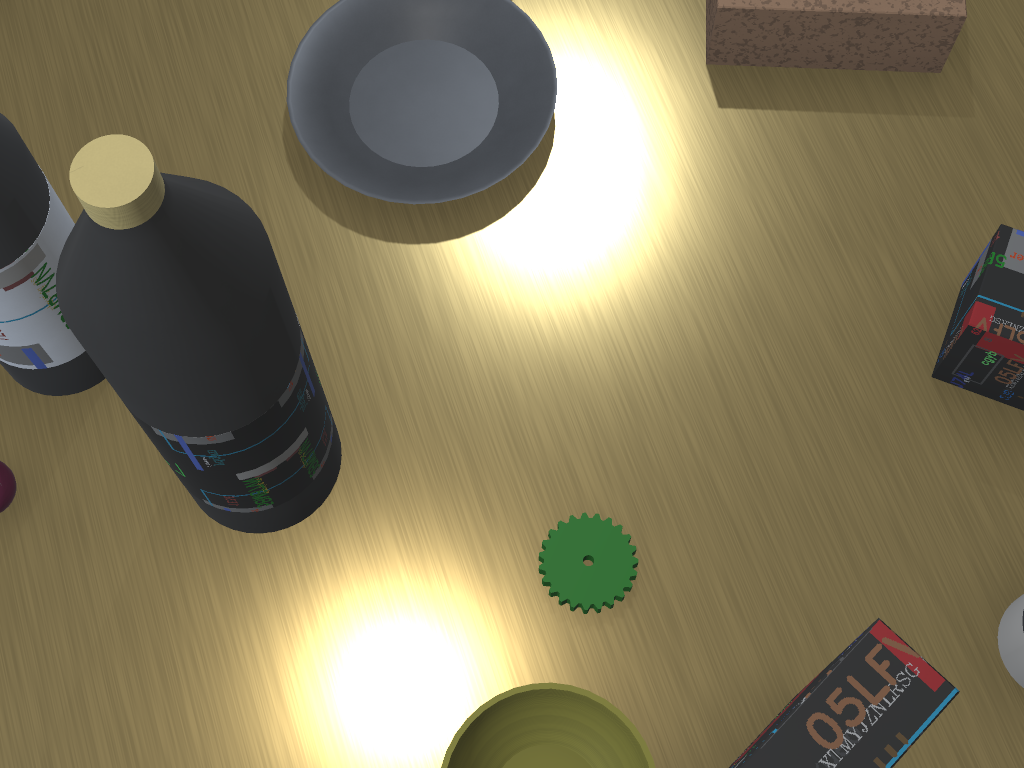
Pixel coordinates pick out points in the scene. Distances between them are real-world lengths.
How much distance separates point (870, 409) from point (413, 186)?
29.6cm

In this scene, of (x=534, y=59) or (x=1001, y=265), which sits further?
(x=534, y=59)

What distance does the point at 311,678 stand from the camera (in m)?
0.738

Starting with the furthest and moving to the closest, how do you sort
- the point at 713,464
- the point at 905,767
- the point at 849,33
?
the point at 849,33, the point at 713,464, the point at 905,767

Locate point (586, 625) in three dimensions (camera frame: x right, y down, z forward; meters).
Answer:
(0.040, 0.129, 0.747)

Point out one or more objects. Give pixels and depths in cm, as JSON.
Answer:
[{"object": "bottle", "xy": [197, 336], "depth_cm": 54.7}]

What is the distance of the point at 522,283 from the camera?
824 mm

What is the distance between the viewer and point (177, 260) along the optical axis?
0.525m

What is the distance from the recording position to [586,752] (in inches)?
28.19

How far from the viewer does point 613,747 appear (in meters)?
0.707

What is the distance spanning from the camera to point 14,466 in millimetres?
783

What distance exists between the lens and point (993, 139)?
0.858 m

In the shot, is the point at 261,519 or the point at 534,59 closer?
the point at 261,519

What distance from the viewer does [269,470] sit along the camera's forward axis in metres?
0.685

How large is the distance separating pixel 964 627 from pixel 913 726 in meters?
0.223

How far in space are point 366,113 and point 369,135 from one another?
16 mm

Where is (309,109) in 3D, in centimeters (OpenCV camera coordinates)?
(-12.3, -16.7, 85.0)

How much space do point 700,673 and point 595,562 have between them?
8.0cm
